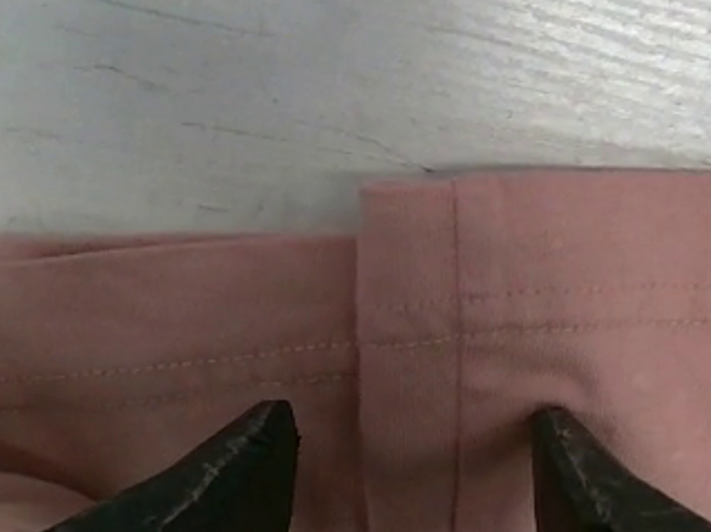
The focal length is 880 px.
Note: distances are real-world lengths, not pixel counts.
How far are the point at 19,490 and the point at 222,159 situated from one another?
0.065 meters

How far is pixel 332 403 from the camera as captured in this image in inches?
6.08

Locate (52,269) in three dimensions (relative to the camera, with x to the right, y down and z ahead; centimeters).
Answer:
(-5.0, 0.1, 15.1)

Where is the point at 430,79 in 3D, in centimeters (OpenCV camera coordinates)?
(1.2, -3.0, 14.5)

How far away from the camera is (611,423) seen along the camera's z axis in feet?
0.496

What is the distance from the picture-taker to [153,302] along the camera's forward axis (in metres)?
0.154

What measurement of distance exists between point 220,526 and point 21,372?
2.61 inches

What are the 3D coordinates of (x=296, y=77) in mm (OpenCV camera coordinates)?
(-9, -30, 146)

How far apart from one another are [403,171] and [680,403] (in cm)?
6.4

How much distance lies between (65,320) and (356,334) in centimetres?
4.9

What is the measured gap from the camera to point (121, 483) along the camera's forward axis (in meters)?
0.158

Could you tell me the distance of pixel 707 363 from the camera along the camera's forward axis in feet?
0.495

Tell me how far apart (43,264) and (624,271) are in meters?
0.098

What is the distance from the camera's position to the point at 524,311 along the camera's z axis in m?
0.147

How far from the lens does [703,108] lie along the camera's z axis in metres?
0.144

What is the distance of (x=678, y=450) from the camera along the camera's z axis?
15.2 cm

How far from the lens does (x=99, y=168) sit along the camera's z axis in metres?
0.151

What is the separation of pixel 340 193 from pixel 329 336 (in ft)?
0.081
